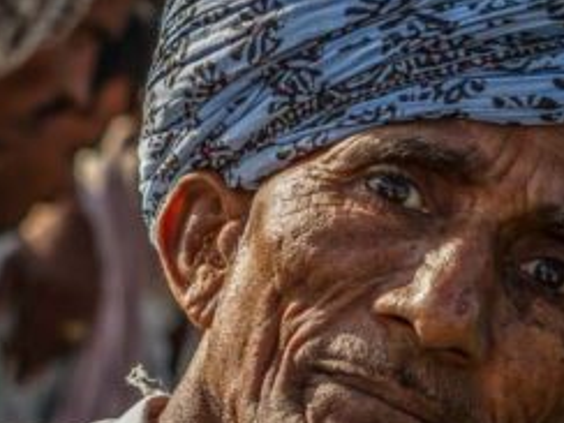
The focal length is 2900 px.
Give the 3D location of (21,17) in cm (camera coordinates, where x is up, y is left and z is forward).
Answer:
(20, 27, 303)

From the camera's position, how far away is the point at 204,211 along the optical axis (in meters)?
4.81

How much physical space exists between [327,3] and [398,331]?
58cm

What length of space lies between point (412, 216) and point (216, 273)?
1.27 feet

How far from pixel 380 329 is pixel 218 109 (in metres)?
0.53

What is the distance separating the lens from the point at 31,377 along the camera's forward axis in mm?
8421

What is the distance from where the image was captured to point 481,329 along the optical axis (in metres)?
4.42

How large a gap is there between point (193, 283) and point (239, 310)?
21cm

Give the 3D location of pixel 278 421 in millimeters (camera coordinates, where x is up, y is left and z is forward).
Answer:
(-321, 5, 4430)

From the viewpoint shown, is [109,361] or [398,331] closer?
[398,331]

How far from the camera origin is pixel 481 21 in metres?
4.60

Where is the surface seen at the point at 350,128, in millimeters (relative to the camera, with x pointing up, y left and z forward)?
(132, -108, 4622)

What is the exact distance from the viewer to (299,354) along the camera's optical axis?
4451mm

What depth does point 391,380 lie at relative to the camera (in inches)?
173

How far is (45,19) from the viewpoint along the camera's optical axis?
10.0 ft

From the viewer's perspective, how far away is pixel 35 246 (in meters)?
8.49

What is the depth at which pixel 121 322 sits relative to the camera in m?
8.75

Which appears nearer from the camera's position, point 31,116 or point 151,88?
point 151,88

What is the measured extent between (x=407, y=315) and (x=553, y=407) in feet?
1.17

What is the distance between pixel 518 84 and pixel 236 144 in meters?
0.47
